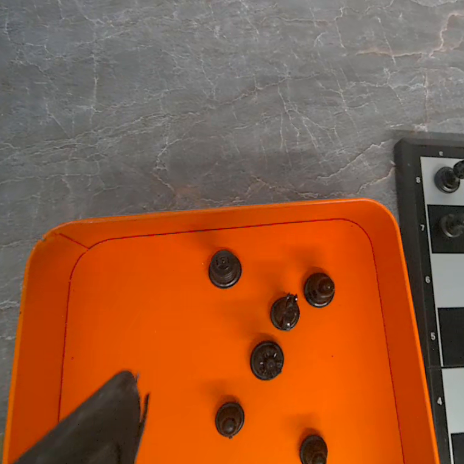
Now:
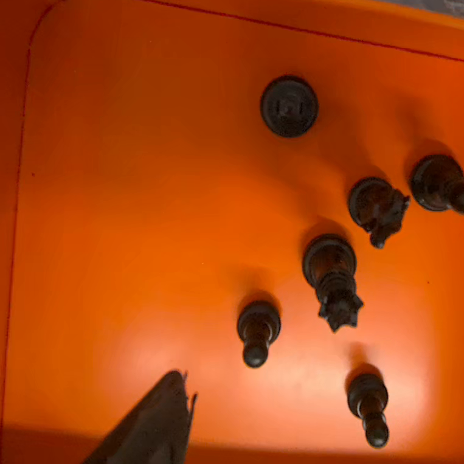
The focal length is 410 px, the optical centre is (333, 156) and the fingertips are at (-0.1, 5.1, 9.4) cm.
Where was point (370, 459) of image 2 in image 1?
out of view
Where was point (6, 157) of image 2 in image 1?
[59, 348]
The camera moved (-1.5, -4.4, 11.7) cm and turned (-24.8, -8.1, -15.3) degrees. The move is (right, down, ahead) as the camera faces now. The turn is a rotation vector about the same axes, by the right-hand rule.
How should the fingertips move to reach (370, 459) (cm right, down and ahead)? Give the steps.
Same point in image 1: out of view, so can't triangulate
Depth: about 16.2 cm
Right of the camera: about 1.5 cm
Down from the camera: about 11.2 cm
Offset = (right, down, depth) - fingertips = (1.5, 11.2, 16.2) - (-0.1, 5.1, 9.4) = (1.6, 6.1, 6.8) cm
Would the fingertips close on that exact spot? no
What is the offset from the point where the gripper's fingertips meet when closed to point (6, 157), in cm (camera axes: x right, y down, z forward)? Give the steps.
Same point in image 1: (59, 348)
Lens distortion: small
With the camera's turn undone = (59, 348) rotated by (24.8, 8.1, 15.3) degrees = (137, 94)
Parallax in x = 137 - 6 = 131 px
Pixels from centre = 137 - 333 = -196 px
Depth = (focal length * move right - pixels from centre * move ahead) / parallax = (410 * (-1.5) - (-196) * 11.7) / 131 = (-615 - (-2293.2)) / 131 = 1678.2 / 131 = 12.8 cm
Right of the camera = (x - centre x) * depth / focal length = (6 - 333) * 12.8 / 410 = -10.2 cm
Down from the camera = (y - centre y) * depth / focal length = (157 - 156) * 12.8 / 410 = 0.0 cm
Offset = (right, down, depth) - fingertips = (-10.2, 0.0, 12.8) - (-0.1, 5.1, 9.4) = (-10.1, -5.1, 3.4) cm
Would the fingertips close on that exact spot? no
